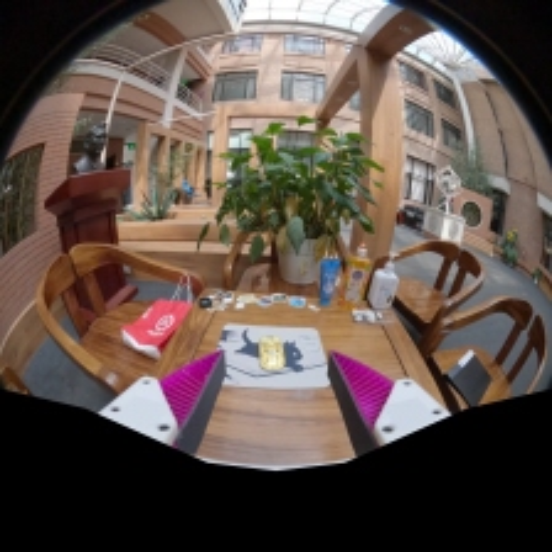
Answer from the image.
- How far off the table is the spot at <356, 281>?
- 9.8 cm
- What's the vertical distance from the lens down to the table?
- 38.1 cm
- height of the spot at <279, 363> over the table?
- 1.6 cm
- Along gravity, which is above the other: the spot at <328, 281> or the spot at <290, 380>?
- the spot at <328, 281>
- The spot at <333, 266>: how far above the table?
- 13.2 cm
